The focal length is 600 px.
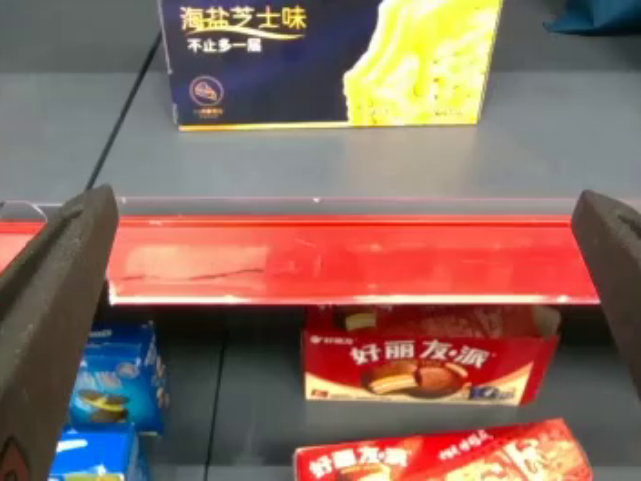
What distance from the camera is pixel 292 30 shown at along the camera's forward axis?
31.6 cm

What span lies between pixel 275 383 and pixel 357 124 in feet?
1.278

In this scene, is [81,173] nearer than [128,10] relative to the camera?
Yes

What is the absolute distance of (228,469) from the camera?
601mm

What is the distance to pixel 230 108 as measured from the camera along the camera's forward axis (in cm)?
34.5

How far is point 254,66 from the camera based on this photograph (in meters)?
0.329

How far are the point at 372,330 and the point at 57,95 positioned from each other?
358 mm

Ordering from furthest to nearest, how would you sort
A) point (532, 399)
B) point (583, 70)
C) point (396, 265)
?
point (532, 399), point (583, 70), point (396, 265)

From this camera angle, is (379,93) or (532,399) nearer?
(379,93)

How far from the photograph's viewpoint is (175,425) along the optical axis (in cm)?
63.0

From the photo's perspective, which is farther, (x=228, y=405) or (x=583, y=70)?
(x=228, y=405)

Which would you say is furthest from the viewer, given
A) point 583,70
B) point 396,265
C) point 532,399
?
point 532,399

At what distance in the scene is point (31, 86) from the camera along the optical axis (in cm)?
38.1

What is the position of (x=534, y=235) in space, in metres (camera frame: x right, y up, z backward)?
(0.098, 0.002, -0.275)

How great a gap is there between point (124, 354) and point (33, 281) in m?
0.506

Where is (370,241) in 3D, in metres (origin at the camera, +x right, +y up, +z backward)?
(0.023, 0.000, -0.277)

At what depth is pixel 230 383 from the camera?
2.173 feet

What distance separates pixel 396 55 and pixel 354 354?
1.166 ft

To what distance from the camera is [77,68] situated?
0.403 metres

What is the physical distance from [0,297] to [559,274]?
0.250 m

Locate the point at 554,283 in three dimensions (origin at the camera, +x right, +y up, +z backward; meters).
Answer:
(0.109, -0.020, -0.282)

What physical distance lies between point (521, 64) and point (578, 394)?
0.406m

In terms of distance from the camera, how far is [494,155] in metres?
0.328
